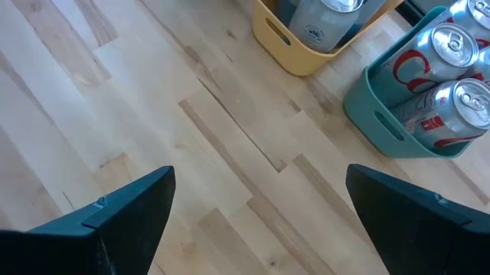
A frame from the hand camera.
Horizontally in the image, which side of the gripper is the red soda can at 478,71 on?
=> right
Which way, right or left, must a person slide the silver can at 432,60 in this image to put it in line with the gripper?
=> left
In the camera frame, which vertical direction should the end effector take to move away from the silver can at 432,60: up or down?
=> down
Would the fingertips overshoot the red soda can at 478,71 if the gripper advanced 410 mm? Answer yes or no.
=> yes
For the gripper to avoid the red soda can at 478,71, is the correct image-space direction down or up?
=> down
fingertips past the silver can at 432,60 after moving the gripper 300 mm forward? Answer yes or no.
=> yes
